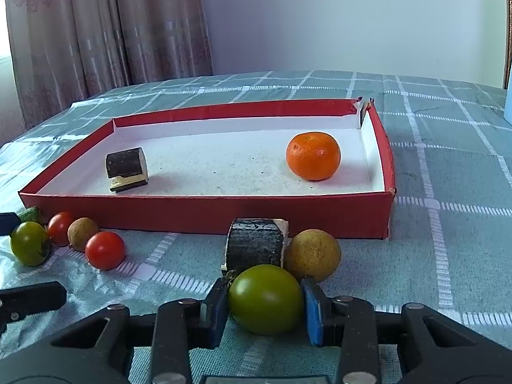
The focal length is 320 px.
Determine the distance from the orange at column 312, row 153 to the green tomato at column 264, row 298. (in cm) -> 15.4cm
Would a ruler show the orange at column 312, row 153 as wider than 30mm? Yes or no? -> yes
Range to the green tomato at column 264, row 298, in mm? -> 121mm
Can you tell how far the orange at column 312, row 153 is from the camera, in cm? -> 24.9cm
